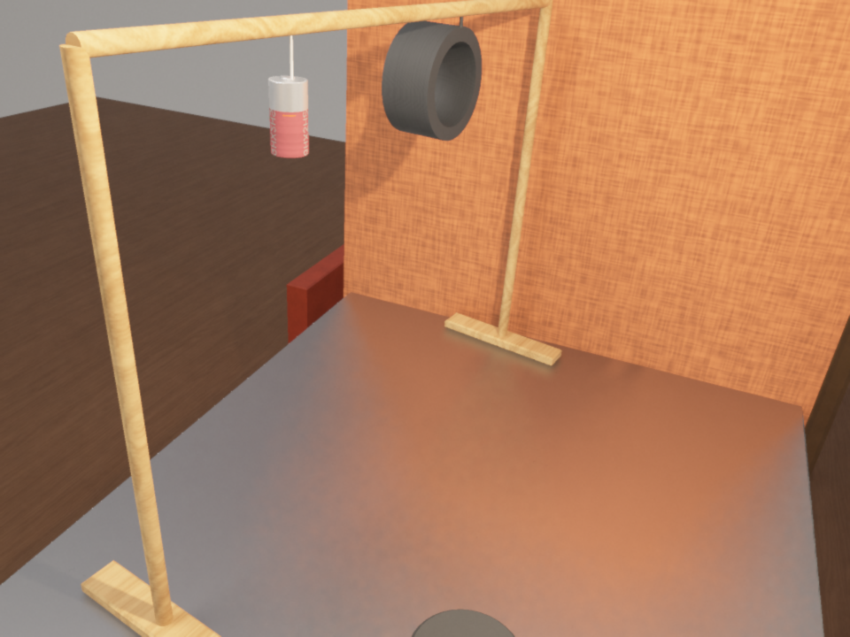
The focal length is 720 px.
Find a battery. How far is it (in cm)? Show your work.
Pixel: (289, 116)
Endpoints: (288, 76), (289, 156)
Apparent size = √((289 − 288)² + (156 − 76)²) = 80 px
Real size ≈ 5.2 cm
Depth = focal length × real size ÷ apparent size = 720 × 5.2 ÷ 80 = 46.8 cm
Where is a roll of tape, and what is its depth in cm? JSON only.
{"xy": [419, 79], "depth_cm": 62.2}
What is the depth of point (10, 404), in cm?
222.7
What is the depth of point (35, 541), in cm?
176.1
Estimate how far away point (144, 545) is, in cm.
49.9
